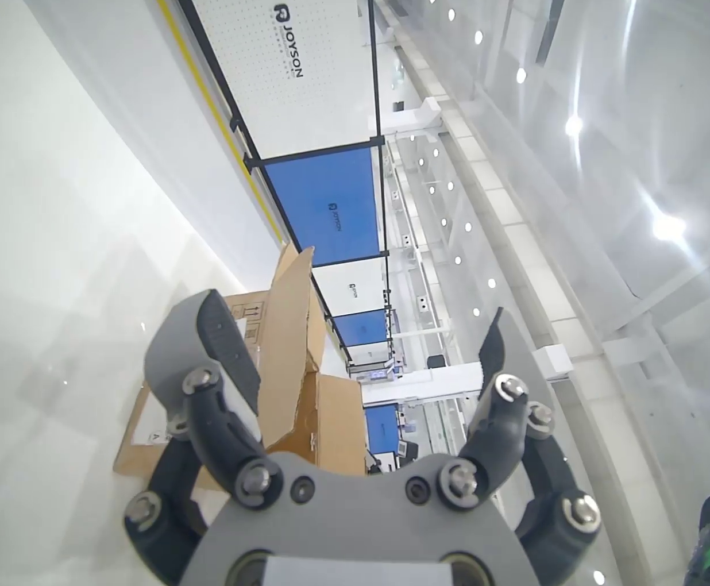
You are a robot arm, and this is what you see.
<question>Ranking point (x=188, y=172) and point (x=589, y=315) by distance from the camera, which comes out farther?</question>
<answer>point (x=589, y=315)</answer>
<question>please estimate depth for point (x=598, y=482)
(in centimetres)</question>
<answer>567cm</answer>
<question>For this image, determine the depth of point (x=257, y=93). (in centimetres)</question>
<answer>198cm</answer>
